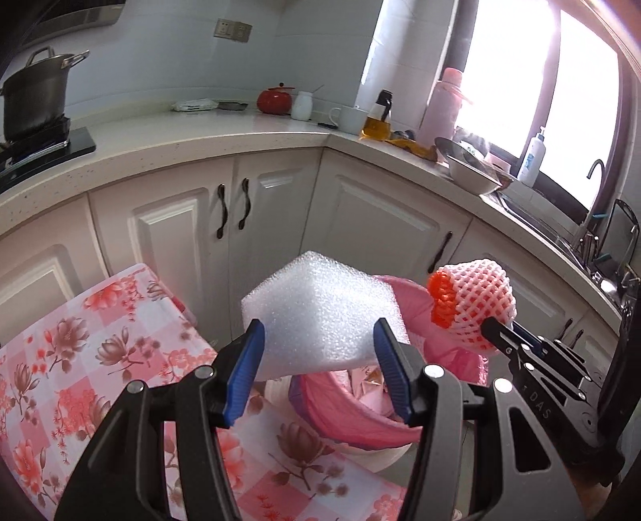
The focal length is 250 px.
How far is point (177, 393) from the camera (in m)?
0.063
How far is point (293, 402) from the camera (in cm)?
27.7
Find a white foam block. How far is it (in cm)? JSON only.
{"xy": [319, 308], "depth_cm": 11.5}
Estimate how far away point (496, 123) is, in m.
0.773
